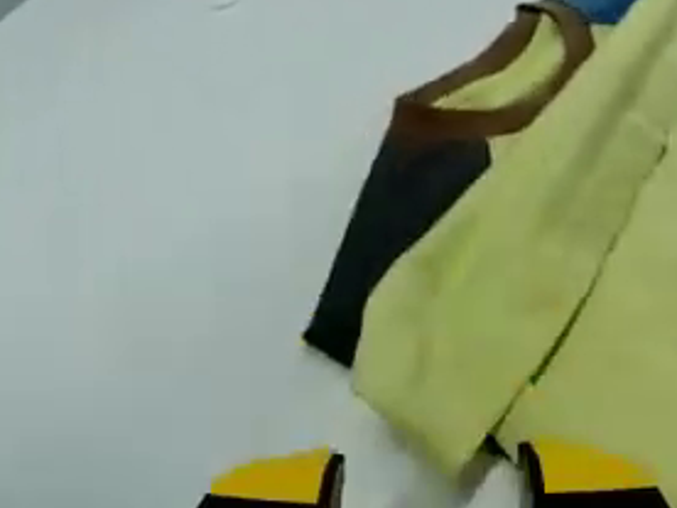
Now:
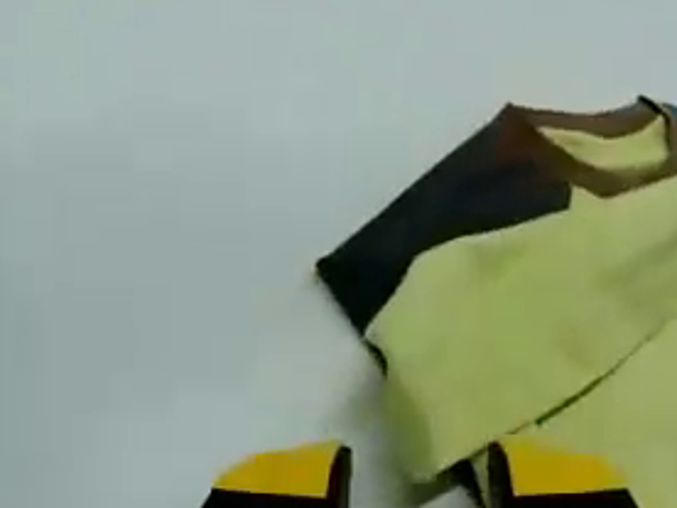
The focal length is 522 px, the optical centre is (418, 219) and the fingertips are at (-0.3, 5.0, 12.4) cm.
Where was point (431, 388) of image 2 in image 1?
[425, 404]
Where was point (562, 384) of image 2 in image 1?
[543, 336]
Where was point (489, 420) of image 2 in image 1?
[488, 402]
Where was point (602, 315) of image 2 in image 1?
[557, 248]
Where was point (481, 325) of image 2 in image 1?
[450, 321]
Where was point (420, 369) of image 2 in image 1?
[407, 395]
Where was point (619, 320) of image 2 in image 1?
[575, 246]
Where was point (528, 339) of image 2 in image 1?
[497, 310]
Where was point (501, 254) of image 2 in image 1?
[447, 243]
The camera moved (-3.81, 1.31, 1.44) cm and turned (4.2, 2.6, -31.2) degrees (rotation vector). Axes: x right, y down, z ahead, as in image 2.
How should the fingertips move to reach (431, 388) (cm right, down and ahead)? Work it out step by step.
In image 1: (425, 404)
Lens distortion: small
Without the rotation = (425, 404) rotated by (-4.2, -2.6, 31.2) degrees = (292, 417)
Parallax in x = 292 - 431 = -139 px
Pixels from centre = 292 - 418 = -126 px
Depth = (focal length * move right - pixels from centre * move ahead) / parallax = (522 * (-3.81) - (-126) * 1.44) / (-139) = (-1988.82 - (-181.44)) / (-139) = -1807.38 / (-139) = 13.0 cm
Right of the camera ≈ 0.3 cm
Down from the camera ≈ 4.4 cm
Offset = (right, down, depth) - fingertips = (0.3, 4.4, 13.0) - (-0.3, 5.0, 12.4) = (0.6, -0.6, 0.6) cm
Would closing now pinch that exact spot? maybe
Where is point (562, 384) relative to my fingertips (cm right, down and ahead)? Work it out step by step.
In image 1: (543, 336)
Lens distortion: large, but it has little effect on this depth
Without the rotation = (543, 336) rotated by (-4.2, -2.6, 31.2) degrees = (432, 417)
Parallax in x = 432 - 562 = -130 px
Pixels from centre = 432 - 418 = 14 px
Depth = (focal length * move right - pixels from centre * move ahead) / parallax = (522 * (-3.81) - 14 * 1.44) / (-130) = (-1988.82 - 20.16) / (-130) = -2008.98 / (-130) = 15.5 cm
Right of the camera ≈ 4.6 cm
Down from the camera ≈ 5.2 cm
Offset = (right, down, depth) - fingertips = (4.6, 5.2, 15.5) - (-0.3, 5.0, 12.4) = (4.9, 0.2, 3.1) cm
Would closing now pinch that exact spot? no
